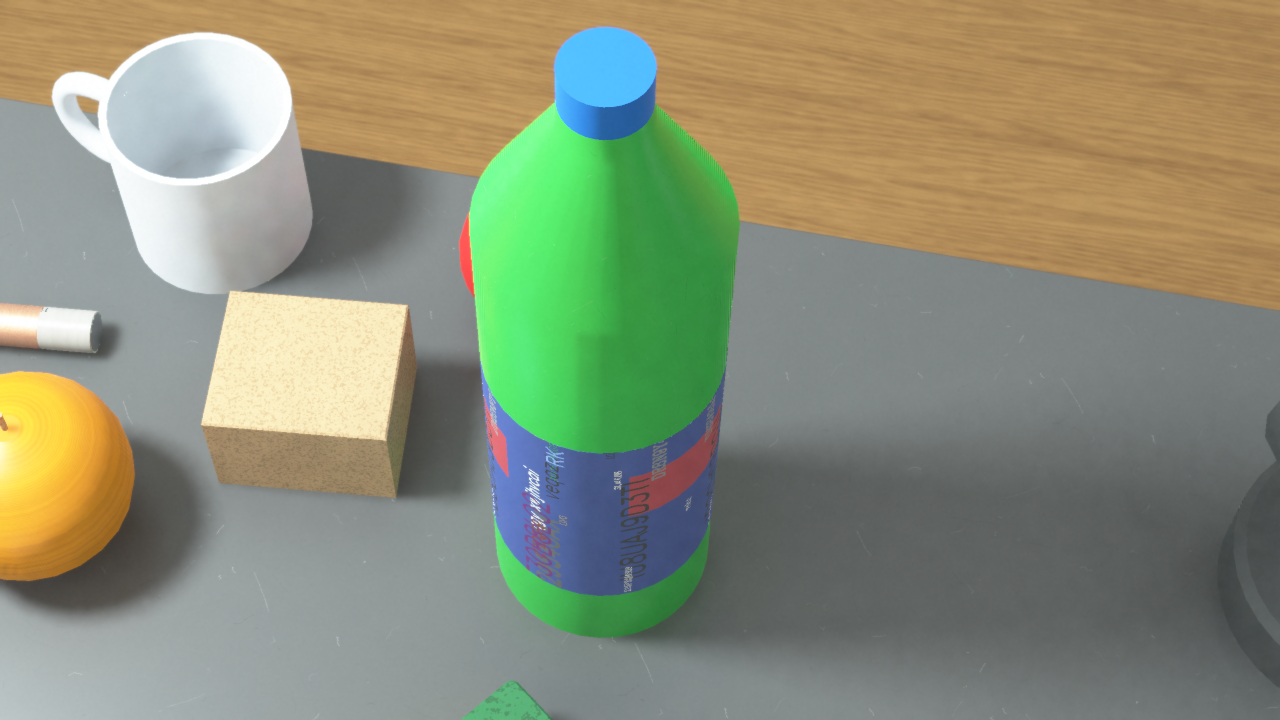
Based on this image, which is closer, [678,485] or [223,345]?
[678,485]

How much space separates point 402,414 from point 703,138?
126.0 cm

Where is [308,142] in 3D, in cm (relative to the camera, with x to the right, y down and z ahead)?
(-32.2, -21.1, 213.4)

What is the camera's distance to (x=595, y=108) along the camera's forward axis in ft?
2.097

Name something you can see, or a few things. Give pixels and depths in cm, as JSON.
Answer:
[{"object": "mug", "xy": [198, 134], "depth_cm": 99.5}]

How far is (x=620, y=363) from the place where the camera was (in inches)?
27.80

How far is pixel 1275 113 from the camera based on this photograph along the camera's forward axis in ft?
7.130

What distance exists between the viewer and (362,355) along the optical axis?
897 mm

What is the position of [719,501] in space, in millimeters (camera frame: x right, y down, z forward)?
(33, 59, 922)

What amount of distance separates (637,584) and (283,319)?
0.187 m

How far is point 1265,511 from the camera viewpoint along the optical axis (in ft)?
2.903

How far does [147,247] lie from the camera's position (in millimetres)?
959

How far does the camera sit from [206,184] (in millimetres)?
902

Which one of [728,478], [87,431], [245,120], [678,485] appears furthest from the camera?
[245,120]

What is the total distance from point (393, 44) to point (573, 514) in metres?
1.466

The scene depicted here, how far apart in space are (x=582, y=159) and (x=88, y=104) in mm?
1593

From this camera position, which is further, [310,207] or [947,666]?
[310,207]

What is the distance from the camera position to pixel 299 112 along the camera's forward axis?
215.3 cm
